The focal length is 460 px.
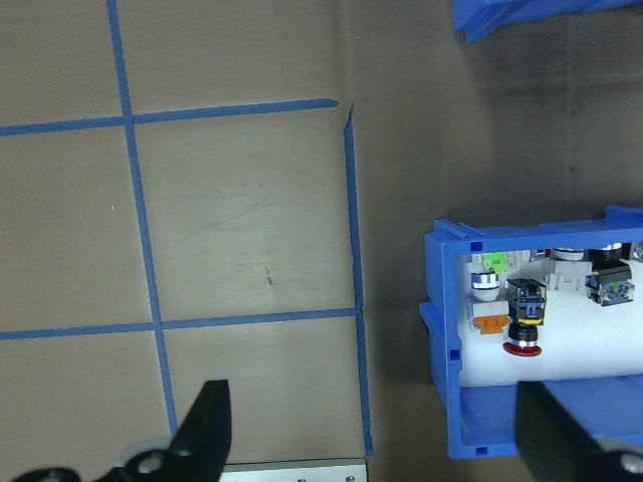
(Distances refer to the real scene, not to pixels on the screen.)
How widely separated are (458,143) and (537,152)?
8.7 cm

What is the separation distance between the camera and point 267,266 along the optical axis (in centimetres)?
54.1

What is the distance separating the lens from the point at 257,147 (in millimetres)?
517

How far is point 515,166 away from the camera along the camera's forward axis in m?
0.515

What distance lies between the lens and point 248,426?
0.577 metres

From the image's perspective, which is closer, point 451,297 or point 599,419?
point 451,297

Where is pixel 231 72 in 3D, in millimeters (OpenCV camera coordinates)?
(-102, -183, 504)

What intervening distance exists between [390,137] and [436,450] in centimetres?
38.5

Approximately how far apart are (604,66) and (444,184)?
8.12 inches

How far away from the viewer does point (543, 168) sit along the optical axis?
51.4 centimetres

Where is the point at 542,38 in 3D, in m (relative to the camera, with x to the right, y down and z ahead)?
(0.229, -0.215, 0.491)

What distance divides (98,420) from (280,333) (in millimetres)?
257

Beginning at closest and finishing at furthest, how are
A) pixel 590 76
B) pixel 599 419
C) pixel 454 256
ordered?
1. pixel 454 256
2. pixel 599 419
3. pixel 590 76

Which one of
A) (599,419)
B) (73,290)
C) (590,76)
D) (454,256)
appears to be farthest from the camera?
(73,290)

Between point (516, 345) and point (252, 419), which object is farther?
point (252, 419)

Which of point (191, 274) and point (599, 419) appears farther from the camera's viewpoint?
point (191, 274)

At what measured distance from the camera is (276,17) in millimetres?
493

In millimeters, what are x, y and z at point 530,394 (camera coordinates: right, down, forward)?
(57, 42, 129)

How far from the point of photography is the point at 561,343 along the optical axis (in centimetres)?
52.2

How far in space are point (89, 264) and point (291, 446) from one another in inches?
12.96

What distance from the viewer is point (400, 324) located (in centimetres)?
54.9

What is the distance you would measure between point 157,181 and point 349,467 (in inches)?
16.34

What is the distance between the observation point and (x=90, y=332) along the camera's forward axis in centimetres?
56.0
